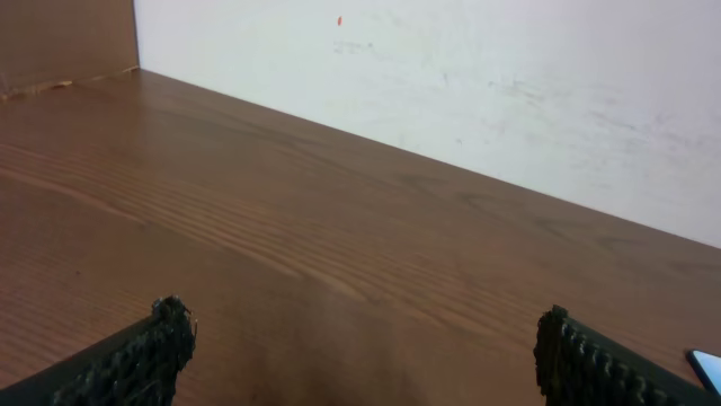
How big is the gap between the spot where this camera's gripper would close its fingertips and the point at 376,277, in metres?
0.261

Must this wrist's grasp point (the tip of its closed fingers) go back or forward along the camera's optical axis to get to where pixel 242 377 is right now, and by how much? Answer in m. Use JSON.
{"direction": "forward", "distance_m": 0.150}

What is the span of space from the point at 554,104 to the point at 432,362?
17.16 inches

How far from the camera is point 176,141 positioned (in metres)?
0.478

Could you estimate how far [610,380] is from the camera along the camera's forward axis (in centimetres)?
6.9

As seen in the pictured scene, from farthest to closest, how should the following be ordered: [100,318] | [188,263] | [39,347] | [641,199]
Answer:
[641,199], [188,263], [100,318], [39,347]

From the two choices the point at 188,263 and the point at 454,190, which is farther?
the point at 454,190

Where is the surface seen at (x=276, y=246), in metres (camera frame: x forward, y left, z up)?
(0.358, 0.085, -0.042)

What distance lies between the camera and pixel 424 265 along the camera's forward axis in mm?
385

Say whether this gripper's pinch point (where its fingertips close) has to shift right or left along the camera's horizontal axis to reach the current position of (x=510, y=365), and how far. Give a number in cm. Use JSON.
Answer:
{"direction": "right", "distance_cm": 12.4}

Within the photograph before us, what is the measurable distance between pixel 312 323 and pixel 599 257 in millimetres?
400

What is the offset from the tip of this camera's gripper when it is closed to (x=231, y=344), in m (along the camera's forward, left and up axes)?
(0.167, 0.094, -0.068)

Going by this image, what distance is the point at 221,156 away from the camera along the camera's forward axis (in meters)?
0.474

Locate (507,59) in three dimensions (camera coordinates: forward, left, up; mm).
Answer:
(526, -208, 208)

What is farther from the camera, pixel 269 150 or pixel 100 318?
pixel 269 150

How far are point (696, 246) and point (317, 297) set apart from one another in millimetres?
632

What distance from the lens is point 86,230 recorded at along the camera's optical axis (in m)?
0.317

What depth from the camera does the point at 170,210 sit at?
0.365 meters

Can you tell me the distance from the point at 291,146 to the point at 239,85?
0.617ft

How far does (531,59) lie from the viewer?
0.520 m

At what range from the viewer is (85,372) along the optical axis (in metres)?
0.064

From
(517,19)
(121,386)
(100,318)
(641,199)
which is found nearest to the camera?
(121,386)

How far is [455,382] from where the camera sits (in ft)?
0.913

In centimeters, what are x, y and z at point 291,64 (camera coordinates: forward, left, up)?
(59.8, 11.8, 22.6)

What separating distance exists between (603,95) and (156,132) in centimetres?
62.5

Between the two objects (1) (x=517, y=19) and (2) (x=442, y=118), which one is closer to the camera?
(1) (x=517, y=19)

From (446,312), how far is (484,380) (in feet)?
0.216
